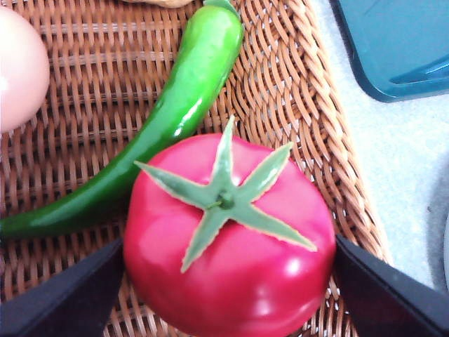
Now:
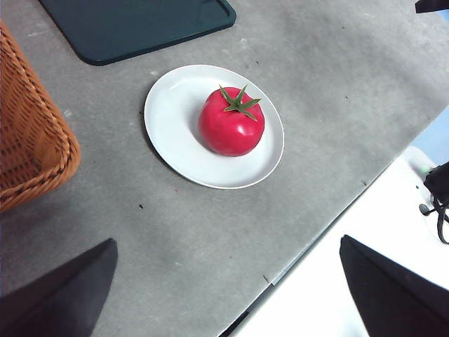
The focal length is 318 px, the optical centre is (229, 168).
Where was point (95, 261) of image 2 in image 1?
on the gripper
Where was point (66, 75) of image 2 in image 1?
hidden
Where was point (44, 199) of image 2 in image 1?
out of view
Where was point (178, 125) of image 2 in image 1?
out of view
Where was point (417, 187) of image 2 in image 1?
out of view
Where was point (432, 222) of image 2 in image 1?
out of view
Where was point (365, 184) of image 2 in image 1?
out of view
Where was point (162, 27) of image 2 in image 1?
out of view
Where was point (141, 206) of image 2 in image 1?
out of view
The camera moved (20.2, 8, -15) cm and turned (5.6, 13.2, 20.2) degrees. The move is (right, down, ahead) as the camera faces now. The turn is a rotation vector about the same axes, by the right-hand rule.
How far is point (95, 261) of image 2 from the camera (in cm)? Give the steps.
Same point in image 1: it moves with the camera, so can't triangulate
Depth ≈ 10.4 cm
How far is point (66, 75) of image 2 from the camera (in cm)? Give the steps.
Same point in image 1: hidden, so can't triangulate
Depth ≈ 38.4 cm
